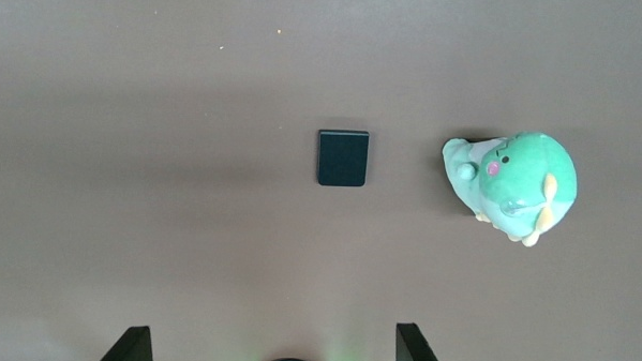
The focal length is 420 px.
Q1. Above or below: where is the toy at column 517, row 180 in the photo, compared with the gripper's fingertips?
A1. Above.

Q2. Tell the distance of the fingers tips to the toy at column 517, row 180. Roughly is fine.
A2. 388 millimeters.

